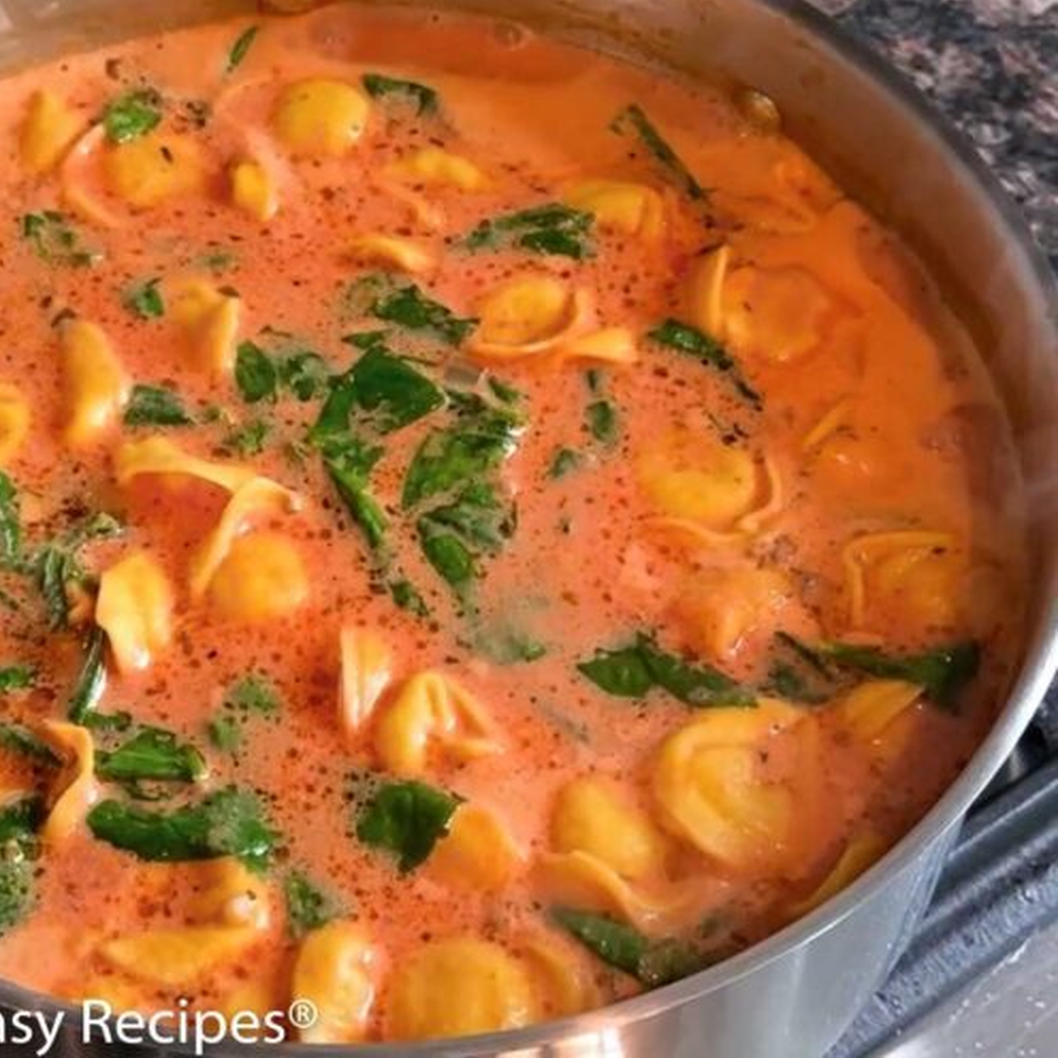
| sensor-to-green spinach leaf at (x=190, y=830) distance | 61.4 cm |
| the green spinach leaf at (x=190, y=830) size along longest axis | 3.9 cm |
